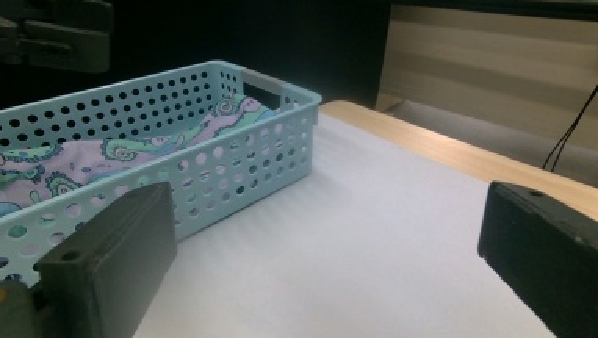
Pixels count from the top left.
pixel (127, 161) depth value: 13.9 inches
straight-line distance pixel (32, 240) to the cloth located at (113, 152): 6.9 inches
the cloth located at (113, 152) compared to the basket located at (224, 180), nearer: the basket
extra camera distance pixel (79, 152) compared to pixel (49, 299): 10.7 inches
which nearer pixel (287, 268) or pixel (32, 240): pixel (32, 240)
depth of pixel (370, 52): 47.2 inches
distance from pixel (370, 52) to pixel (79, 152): 41.8 inches
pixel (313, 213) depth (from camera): 12.1 inches
